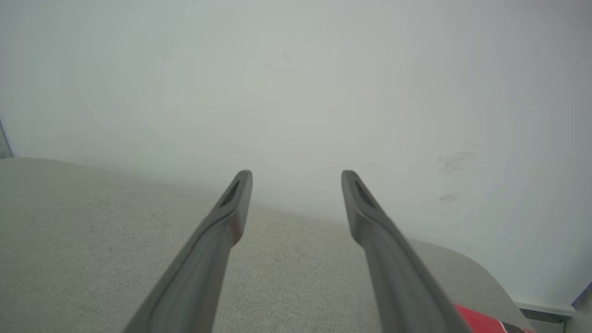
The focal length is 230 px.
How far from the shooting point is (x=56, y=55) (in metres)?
0.609

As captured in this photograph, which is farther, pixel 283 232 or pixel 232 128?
pixel 232 128

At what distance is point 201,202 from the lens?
436mm

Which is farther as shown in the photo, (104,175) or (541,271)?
(541,271)

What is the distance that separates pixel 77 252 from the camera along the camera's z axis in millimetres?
283

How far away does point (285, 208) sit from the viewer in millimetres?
651

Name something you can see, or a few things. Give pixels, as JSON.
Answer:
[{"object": "garment", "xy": [485, 324]}]

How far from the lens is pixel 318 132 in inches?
22.02

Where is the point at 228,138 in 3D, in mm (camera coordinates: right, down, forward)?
(-177, -64, 607)

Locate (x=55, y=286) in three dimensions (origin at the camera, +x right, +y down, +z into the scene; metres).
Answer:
(-0.272, 0.141, 0.238)

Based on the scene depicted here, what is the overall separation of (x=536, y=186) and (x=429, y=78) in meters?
0.373

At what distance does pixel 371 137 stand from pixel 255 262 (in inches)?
15.18

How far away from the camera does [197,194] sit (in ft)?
1.527

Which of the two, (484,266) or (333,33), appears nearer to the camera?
(333,33)

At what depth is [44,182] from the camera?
0.419 m

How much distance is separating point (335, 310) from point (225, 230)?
257mm

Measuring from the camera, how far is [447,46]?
448 millimetres

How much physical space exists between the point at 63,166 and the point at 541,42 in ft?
3.441
